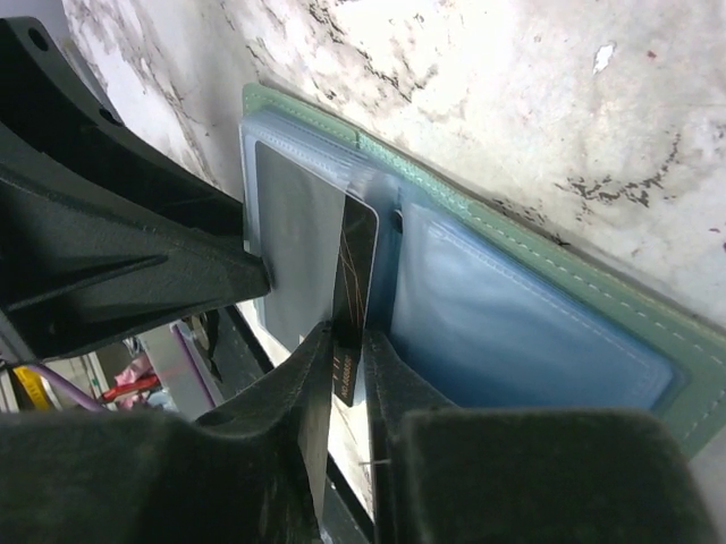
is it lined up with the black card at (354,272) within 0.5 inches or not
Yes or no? No
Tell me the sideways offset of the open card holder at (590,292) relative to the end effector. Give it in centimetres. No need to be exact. right: 5
